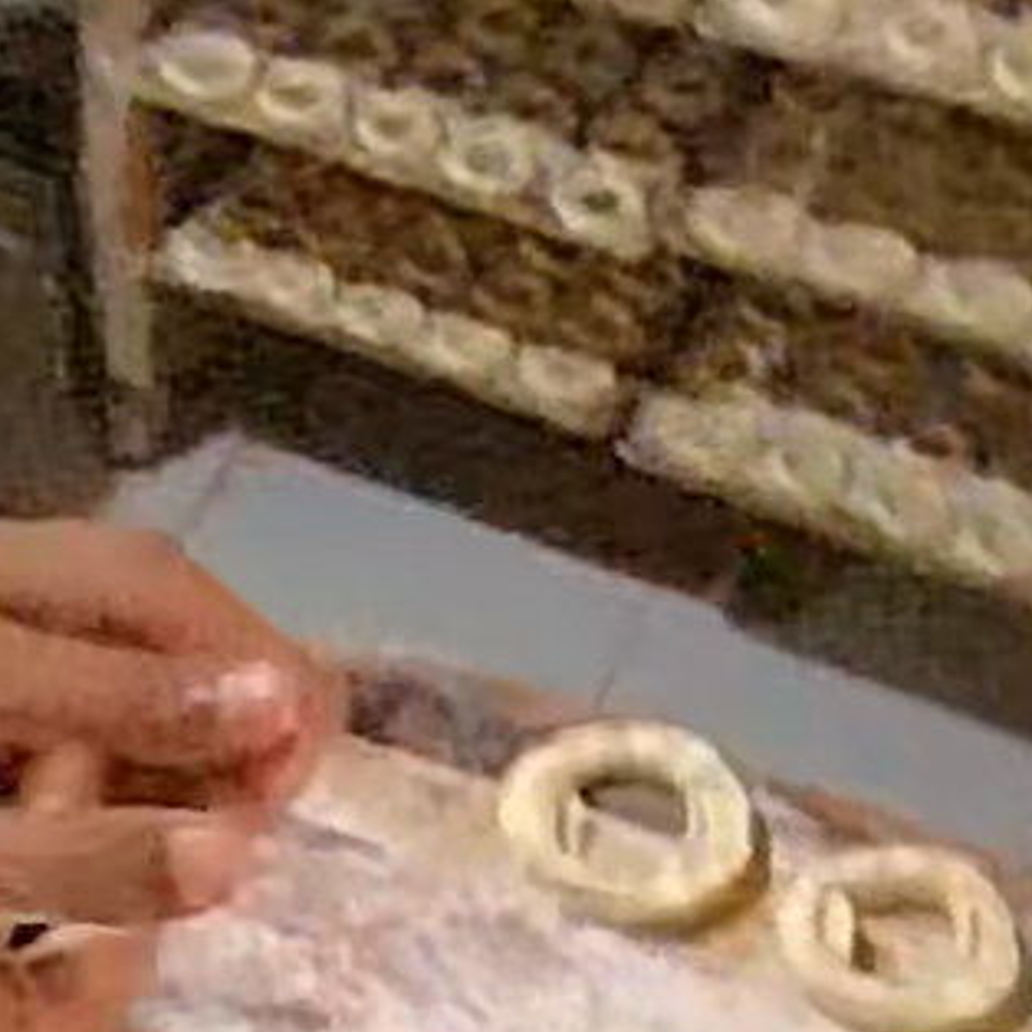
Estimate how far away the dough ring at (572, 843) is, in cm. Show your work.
Edge pixels: (499, 825), (761, 825)
Actual size ≈ 7.6 cm
Size in the image = 761 − 499 = 262 px
Focal length ≈ 2360 px
Depth = focal length × actual size ÷ size in the image = 2360 × 7.6 ÷ 262 = 68.5 cm
